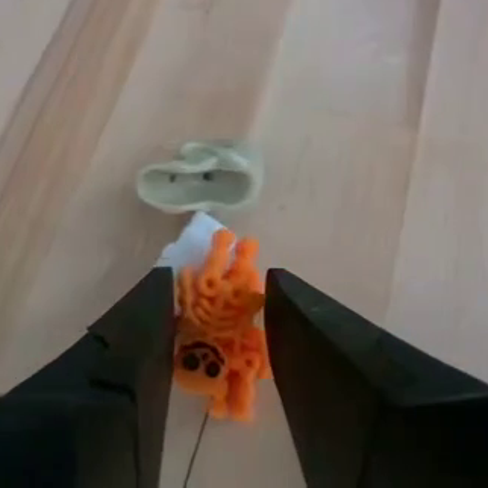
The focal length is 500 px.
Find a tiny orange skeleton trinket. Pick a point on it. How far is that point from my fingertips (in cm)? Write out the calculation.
Where the fingertips would meet: at (230, 298), depth ~ 10.9 cm
Tiny orange skeleton trinket: at (222, 366), depth ~ 10.4 cm
Forward = object depth - fingertip depth = 10.4 - 10.9 = -0.5 cm
Right of the fingertips ~ -0.2 cm
Down from the fingertips ~ 1.3 cm
Total distance = sqrt(forward**2 + right**2 + down**2) = sqrt((-0.5)**2 + (-0.2)**2 + 1.3**2) = 1.4 cm
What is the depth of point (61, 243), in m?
0.139
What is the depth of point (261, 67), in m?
0.156
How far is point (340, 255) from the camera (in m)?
0.127
